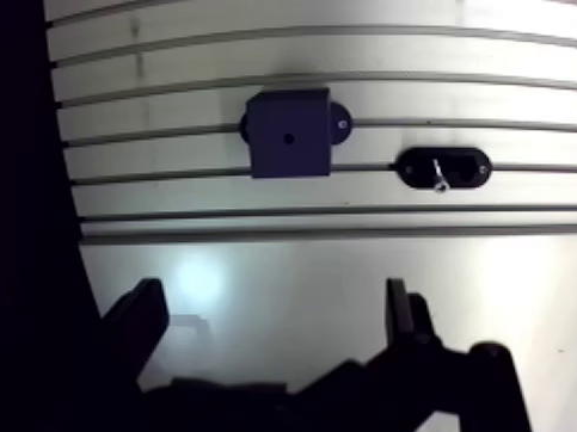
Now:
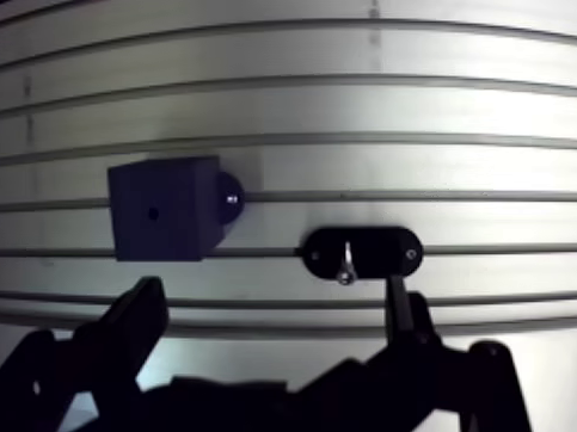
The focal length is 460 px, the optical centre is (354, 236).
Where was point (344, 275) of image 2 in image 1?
[438, 185]
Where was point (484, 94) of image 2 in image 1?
[541, 47]
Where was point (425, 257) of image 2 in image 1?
[493, 172]
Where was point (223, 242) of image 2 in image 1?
[331, 159]
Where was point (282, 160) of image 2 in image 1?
[383, 93]
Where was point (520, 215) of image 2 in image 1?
[564, 142]
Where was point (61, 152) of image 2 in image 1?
[173, 86]
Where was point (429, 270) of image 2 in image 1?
[496, 182]
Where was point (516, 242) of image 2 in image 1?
[560, 163]
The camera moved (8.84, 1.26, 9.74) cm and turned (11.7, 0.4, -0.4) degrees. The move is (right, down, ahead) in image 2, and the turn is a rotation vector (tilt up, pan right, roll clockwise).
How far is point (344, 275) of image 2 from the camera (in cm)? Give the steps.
Same point in image 1: (438, 185)
Lens distortion: small
Without the rotation = (438, 185) rotated by (-11.7, -0.4, 0.4) degrees = (435, 280)
Disparity in x = 435 - 344 = 91 px
Pixels from centre = 435 - 354 = 81 px
Depth = (focal length * move right - pixels from centre * move ahead) / disparity = (460 * 8.84 - 81 * 9.74) / 91 = (4066.4 - 788.94) / 91 = 3277.46 / 91 = 36.0 cm
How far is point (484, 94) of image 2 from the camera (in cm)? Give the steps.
Same point in image 1: (541, 47)
Lens distortion: too large to triangulate
Depth ~ 37.5 cm
